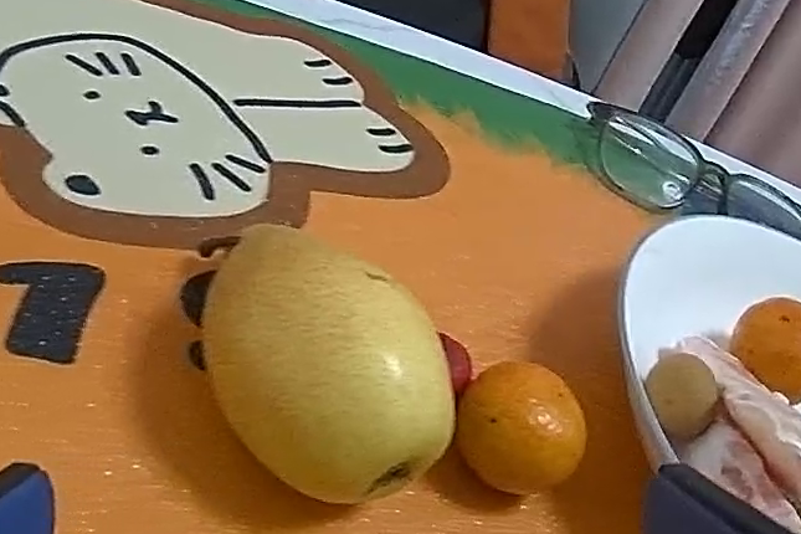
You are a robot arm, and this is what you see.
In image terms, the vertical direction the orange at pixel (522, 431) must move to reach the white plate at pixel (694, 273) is up.
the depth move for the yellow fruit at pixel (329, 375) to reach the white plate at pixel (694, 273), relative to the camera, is farther
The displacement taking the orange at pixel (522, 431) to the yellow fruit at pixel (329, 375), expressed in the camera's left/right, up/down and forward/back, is 5.3 cm to the left, 2.1 cm up and 3.8 cm back.
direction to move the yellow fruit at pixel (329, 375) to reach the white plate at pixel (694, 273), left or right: right
